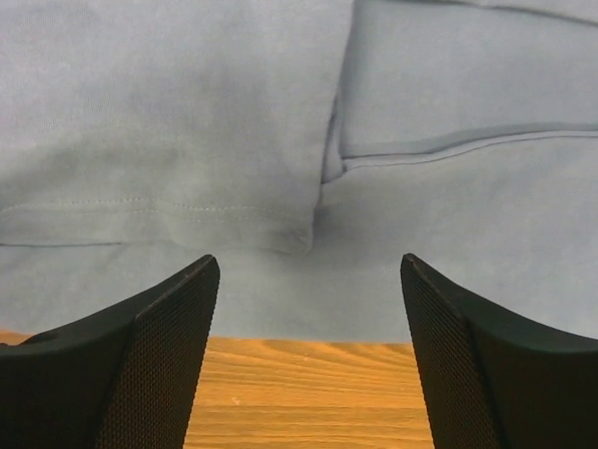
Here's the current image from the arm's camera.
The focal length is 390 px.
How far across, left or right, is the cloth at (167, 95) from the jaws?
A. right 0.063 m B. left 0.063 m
B. left 0.063 m
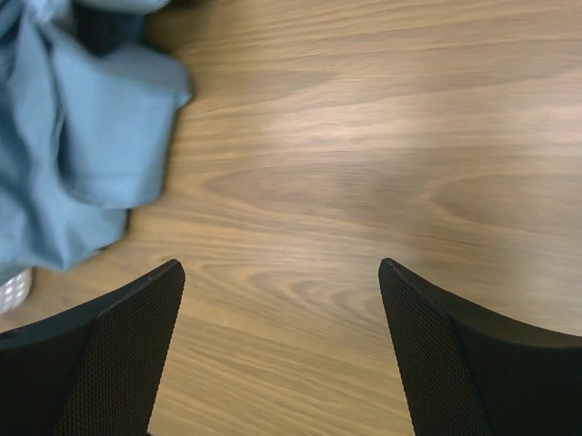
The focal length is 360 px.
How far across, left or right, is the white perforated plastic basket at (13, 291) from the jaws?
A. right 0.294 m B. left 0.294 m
B. left 0.294 m
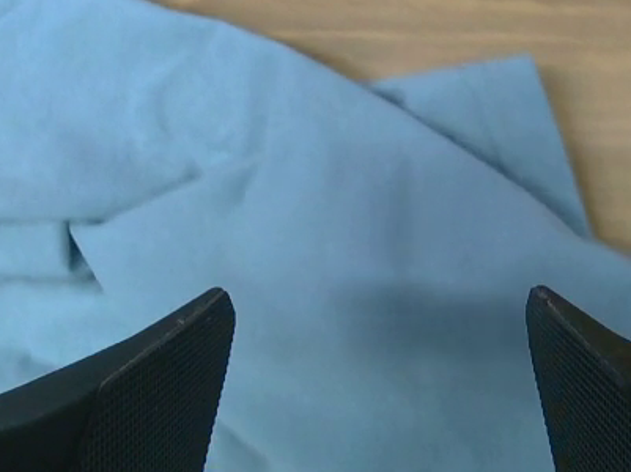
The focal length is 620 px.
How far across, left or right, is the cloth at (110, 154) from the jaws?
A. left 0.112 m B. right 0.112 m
A. left 0.112 m
